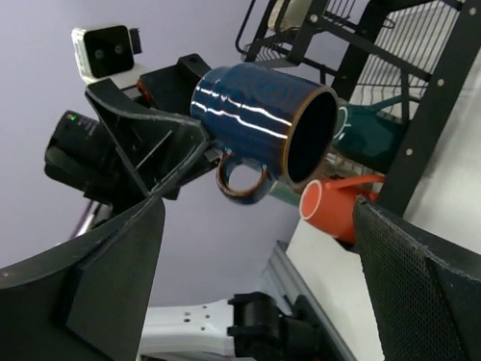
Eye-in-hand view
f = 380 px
**Pulled directly away from the camera, would the dark teal mug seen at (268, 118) lead the way ahead of the orange cup?**
no

**If the gripper closed right now aiming at the orange cup, on which side of the orange cup, from the camera's view, would the gripper close, right or left?**
left

**Suppose a depth-based mist overlay is applied to the picture. Which of the dark teal mug or the orange cup would be hidden more by the mist?**
the orange cup

